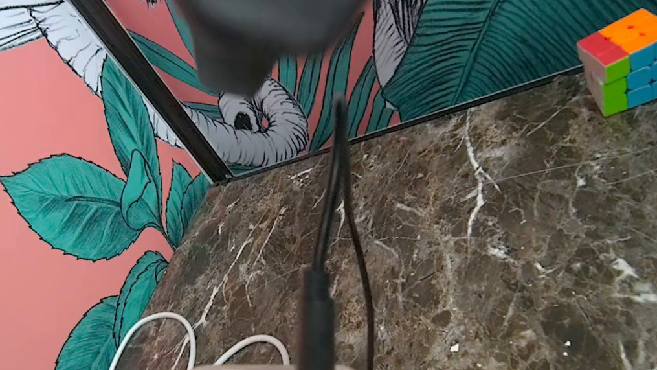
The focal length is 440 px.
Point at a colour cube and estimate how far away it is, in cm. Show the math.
Position in the image: (629, 56)
Opposite edges: (619, 20), (649, 100)
Size in the image = √((649 − 619)² + (100 − 20)²) = 85 px
Physical size ≈ 7.6 cm
Distance = focal length × physical size / size in the image = 440 × 7.6 / 85 = 39.3 cm
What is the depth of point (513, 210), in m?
0.419
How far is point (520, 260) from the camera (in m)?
0.382
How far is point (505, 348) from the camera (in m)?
0.342
